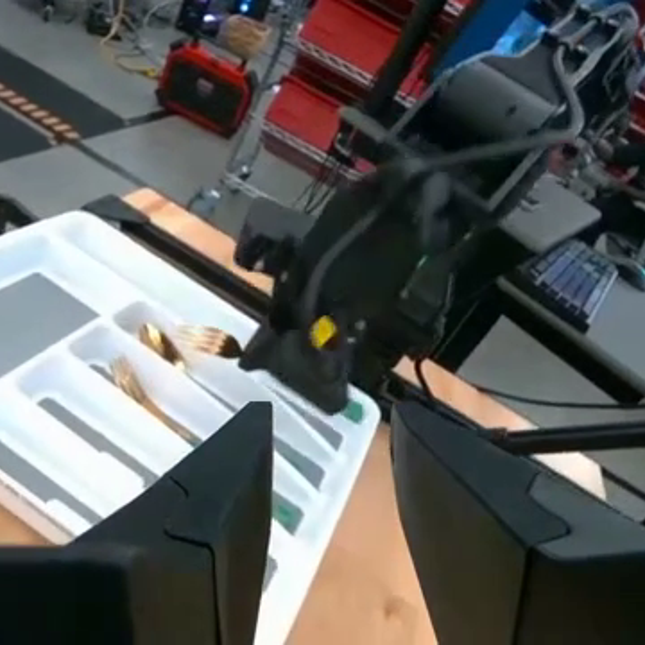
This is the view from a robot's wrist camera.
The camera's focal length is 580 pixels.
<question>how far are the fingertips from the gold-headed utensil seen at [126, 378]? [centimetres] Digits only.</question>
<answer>42.2</answer>
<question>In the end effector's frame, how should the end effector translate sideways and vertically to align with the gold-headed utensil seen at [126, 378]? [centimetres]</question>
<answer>left: 14.6, then down: 15.8</answer>
